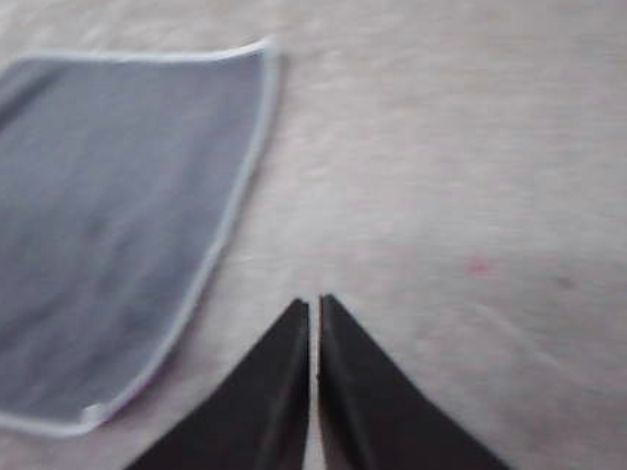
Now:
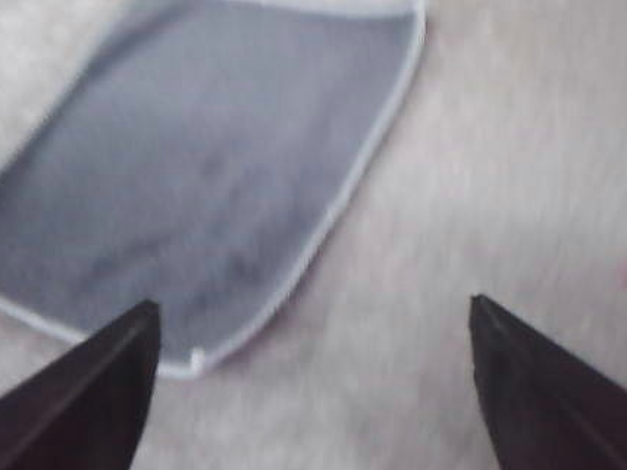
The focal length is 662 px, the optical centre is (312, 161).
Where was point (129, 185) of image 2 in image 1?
[16, 259]
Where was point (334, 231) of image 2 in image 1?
[216, 267]
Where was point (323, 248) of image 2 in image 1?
[209, 286]
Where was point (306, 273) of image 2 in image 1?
[195, 312]
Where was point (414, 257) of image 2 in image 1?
[292, 278]
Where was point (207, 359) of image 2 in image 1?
[103, 411]
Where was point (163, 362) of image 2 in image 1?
[60, 422]
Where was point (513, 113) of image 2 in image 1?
[363, 132]
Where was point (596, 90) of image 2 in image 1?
[431, 101]
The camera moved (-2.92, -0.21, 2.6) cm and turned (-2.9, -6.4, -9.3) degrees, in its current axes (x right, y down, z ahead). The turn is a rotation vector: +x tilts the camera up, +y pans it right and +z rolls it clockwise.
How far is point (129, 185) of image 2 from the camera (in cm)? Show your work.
Match in image 1: (16, 259)
Lens distortion: small
Without the rotation = (16, 259) rotated by (2.9, 6.4, 9.3) degrees = (93, 181)
Parallax in x = 93 − 129 = -36 px
Pixels from centre = 93 − 312 = -219 px
Depth = (focal length × move right − pixels from centre × move ahead) ÷ parallax = (662 × (-2.92) − (-219) × 2.6) ÷ (-36) = (-1933.04 − (-569.4)) ÷ (-36) = -1363.64 ÷ (-36) = 37.9 cm
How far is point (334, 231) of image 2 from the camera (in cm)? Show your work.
Match in image 1: (216, 267)
Lens distortion: small
Without the rotation = (216, 267) rotated by (2.9, 6.4, 9.3) degrees = (278, 221)
Parallax in x = 278 − 334 = -56 px
Pixels from centre = 278 − 312 = -34 px
Depth = (focal length × move right − pixels from centre × move ahead) ÷ parallax = (662 × (-2.92) − (-34) × 2.6) ÷ (-56) = (-1933.04 − (-88.4)) ÷ (-56) = -1844.64 ÷ (-56) = 32.9 cm
